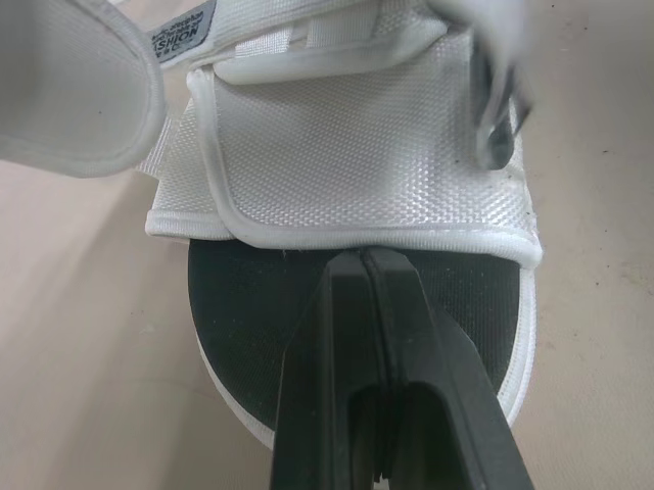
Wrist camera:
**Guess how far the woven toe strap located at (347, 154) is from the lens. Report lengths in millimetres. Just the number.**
101

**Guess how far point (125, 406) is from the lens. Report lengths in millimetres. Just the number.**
134

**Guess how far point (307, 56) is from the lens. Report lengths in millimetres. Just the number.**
109

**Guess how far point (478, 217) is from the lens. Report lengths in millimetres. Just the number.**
87

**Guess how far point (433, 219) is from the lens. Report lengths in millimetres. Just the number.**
87

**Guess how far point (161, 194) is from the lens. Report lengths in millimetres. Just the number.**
121

